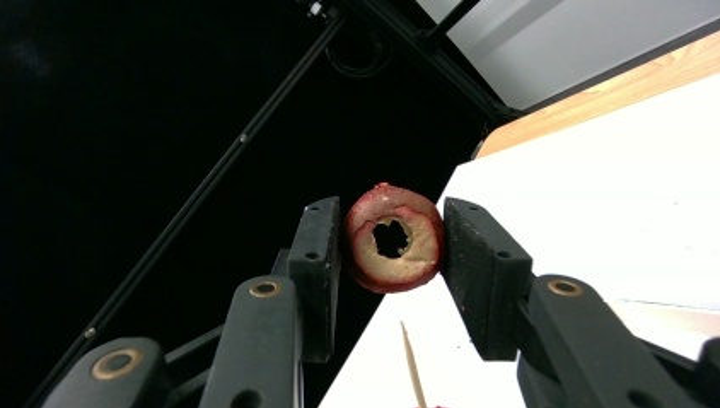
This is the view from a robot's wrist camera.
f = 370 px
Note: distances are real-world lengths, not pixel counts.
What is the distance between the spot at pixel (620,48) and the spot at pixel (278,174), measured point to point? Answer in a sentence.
It comes to 1.31 m.
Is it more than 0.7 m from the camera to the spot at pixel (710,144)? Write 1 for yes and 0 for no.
0
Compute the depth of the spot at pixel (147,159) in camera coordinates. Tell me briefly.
Estimated at 1.17 m.
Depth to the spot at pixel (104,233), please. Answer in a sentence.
I'd estimate 1.12 m.
